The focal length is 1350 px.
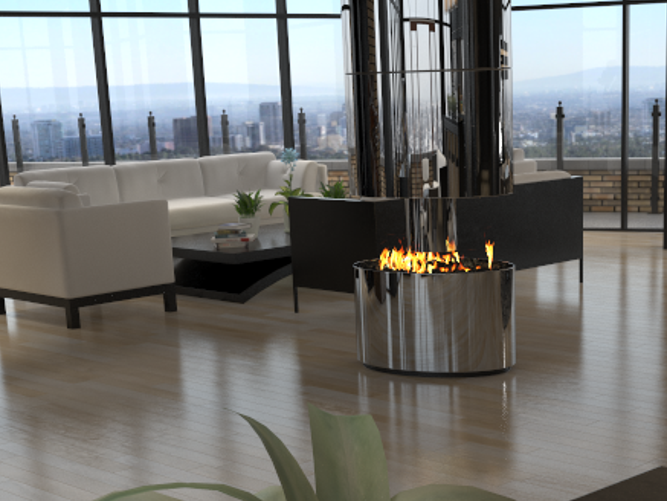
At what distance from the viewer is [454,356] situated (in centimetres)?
671

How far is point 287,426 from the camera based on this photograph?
19.4 feet

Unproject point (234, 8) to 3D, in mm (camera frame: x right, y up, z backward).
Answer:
(-863, 2103, -12522)

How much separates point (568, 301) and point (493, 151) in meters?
2.53

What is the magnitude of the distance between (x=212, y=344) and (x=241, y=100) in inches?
199

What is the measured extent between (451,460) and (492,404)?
3.12 ft

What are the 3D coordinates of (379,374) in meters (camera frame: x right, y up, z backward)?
(0.23, -0.63, -6.91)

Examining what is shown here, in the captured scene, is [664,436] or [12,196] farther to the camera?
[12,196]

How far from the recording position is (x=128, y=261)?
893 cm

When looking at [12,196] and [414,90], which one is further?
[12,196]

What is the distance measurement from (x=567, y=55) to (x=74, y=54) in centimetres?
445

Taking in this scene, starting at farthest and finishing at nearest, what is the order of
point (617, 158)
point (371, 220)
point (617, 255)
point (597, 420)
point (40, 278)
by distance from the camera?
point (617, 158), point (617, 255), point (40, 278), point (371, 220), point (597, 420)

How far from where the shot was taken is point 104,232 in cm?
880

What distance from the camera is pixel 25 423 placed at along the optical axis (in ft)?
20.4

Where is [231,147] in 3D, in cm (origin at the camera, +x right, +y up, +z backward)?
(-91, 91, -1258)

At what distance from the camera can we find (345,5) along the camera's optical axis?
6.86m

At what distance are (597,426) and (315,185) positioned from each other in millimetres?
6649

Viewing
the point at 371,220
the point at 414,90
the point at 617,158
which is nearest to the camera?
the point at 414,90

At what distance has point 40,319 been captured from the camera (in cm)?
909

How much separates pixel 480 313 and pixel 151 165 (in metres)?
5.49

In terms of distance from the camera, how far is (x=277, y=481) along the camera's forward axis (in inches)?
200

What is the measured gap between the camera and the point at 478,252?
678cm

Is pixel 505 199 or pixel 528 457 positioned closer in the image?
pixel 528 457
